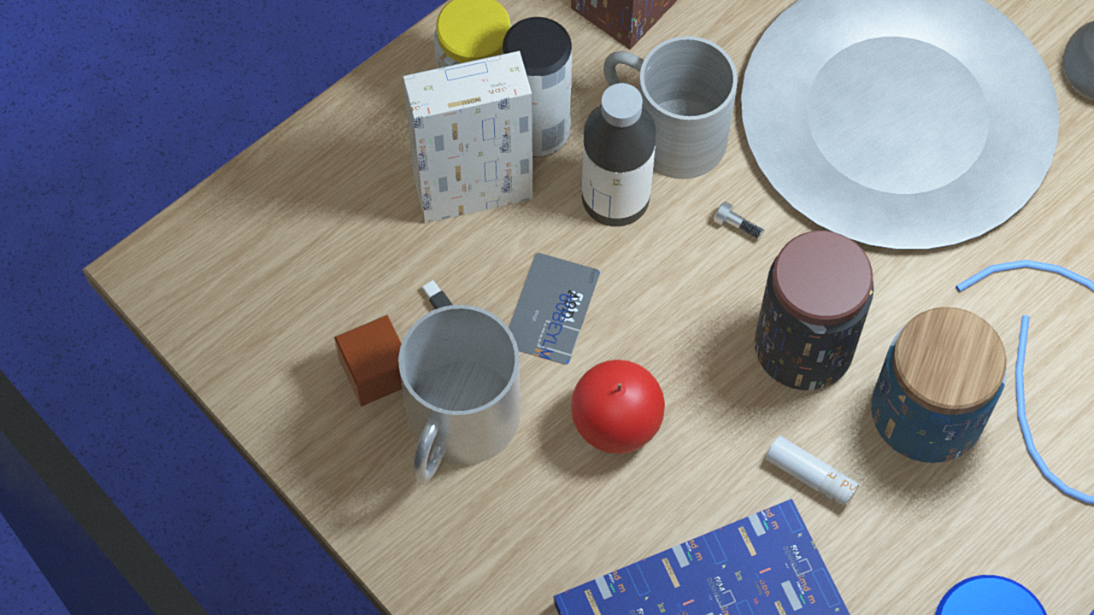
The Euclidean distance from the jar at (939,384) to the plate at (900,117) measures 0.3 m.
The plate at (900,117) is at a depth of 1.7 m.
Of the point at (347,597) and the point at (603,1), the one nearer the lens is the point at (603,1).
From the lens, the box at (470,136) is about 1.6 m away.
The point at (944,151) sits 1.7 m from the camera.
